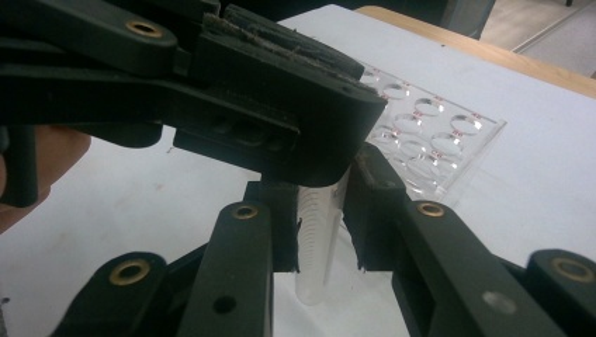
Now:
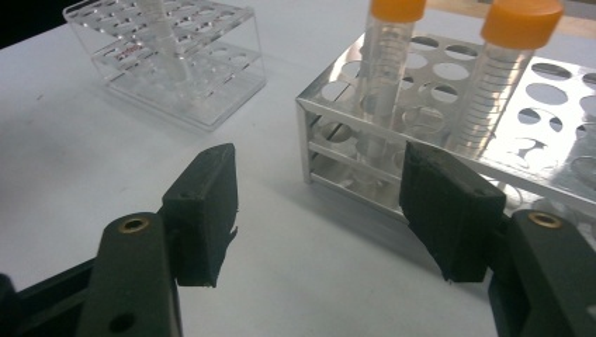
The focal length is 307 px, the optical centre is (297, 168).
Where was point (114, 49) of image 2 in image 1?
hidden
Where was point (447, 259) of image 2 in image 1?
on the gripper
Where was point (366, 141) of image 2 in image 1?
out of view
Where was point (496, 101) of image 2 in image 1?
out of view
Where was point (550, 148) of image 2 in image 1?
out of view
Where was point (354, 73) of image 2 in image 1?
out of view
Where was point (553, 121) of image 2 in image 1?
out of view
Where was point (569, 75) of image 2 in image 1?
out of view
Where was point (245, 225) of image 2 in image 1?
out of view
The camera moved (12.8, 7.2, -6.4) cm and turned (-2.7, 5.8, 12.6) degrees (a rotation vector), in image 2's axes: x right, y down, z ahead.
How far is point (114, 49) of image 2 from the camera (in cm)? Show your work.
In image 1: hidden, so can't triangulate
Depth ~ 28.4 cm
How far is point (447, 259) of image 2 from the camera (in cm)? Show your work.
In image 1: it moves with the camera, so can't triangulate
Depth ~ 8.0 cm
